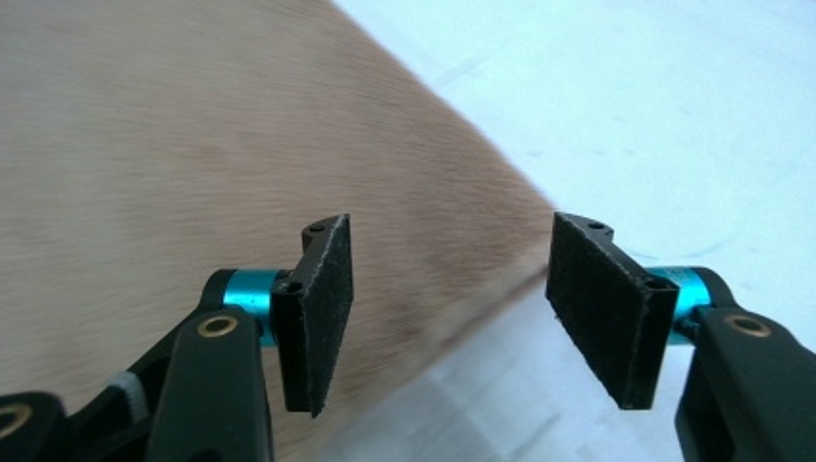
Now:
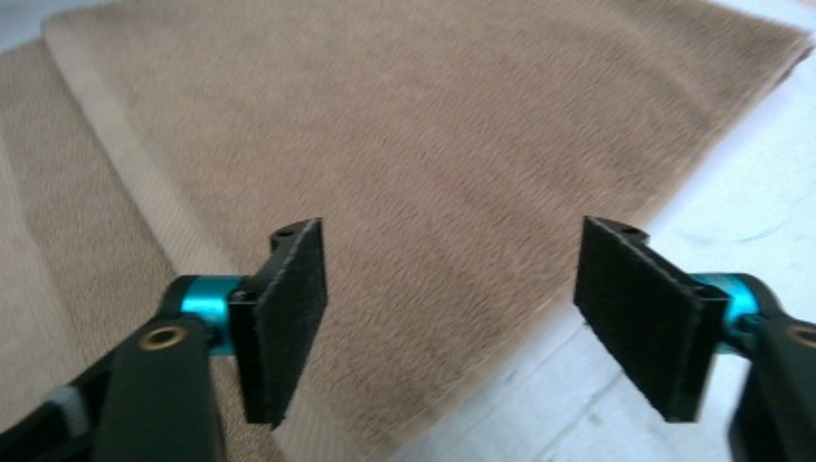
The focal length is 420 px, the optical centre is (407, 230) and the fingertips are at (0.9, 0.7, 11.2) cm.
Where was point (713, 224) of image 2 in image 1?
[664, 238]
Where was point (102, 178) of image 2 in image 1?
out of view
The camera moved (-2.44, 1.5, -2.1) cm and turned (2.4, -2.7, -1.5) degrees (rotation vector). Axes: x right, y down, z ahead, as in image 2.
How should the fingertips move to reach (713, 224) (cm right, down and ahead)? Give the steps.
Match in image 1: (664, 238)
Lens distortion: small
Corrected for the turn = (664, 238) rotated by (-2.4, 2.7, 1.5) degrees = (692, 263)
Disparity in y = 263 − 224 = 39 px
Pixels from centre = 263 − 230 = 33 px
Depth = (focal length × move down − pixels from centre × move ahead) / disparity = (420 × 1.5 − 33 × (-2.1)) / 39 = (630 − (-69.3)) / 39 = 699.3 / 39 = 17.9 cm
Right of the camera ≈ 13.2 cm
Down from the camera ≈ -0.3 cm
From the fingertips = (right, down, depth) − fingertips = (13.2, -0.3, 17.9) − (0.9, 0.7, 11.2) = (12.3, -1.0, 6.7) cm
Between the fingers? no
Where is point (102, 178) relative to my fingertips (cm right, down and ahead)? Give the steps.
Match in image 1: out of view, so can't triangulate
Estimated depth ≈ 21.0 cm
Right of the camera ≈ -15.4 cm
Down from the camera ≈ -2.7 cm
From the fingertips = (right, down, depth) − fingertips = (-15.4, -2.7, 21.0) − (0.9, 0.7, 11.2) = (-16.3, -3.4, 9.8) cm
Between the fingers? no
